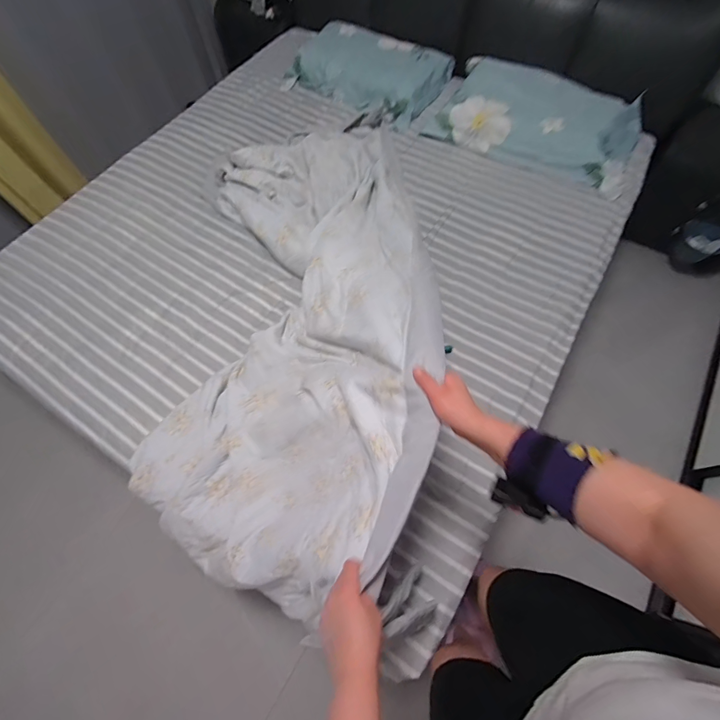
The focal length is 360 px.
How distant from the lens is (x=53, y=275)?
1187mm

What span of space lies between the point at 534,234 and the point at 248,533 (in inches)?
48.39

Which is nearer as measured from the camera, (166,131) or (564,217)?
(564,217)

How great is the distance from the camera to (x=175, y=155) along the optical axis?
1.445m

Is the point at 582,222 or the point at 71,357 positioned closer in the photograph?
the point at 71,357

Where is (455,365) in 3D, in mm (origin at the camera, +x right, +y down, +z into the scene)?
(270, 14, 1022)

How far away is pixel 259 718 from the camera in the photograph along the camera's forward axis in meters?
1.155

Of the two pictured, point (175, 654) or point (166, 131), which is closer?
point (175, 654)

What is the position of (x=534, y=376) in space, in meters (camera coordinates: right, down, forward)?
(0.482, 0.045, 1.005)

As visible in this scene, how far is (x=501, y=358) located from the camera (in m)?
1.035

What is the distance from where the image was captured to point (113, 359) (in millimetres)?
1052

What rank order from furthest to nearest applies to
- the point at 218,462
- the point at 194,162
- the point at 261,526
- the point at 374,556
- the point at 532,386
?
the point at 194,162, the point at 532,386, the point at 218,462, the point at 261,526, the point at 374,556

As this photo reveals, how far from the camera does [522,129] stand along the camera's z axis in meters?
1.378

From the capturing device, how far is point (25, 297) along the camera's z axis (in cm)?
114.5

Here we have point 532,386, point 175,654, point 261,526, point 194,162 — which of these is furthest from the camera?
point 194,162

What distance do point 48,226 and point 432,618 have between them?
1679 millimetres

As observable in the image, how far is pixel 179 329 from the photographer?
1088mm

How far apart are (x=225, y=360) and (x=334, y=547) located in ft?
2.138

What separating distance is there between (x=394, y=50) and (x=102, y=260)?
1522 mm

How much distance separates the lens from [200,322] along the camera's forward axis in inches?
43.29

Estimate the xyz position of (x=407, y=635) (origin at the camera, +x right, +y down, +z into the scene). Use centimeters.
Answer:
(10.0, 58.3, 76.7)

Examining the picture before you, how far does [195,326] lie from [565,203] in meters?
1.320

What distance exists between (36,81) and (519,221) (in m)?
2.122
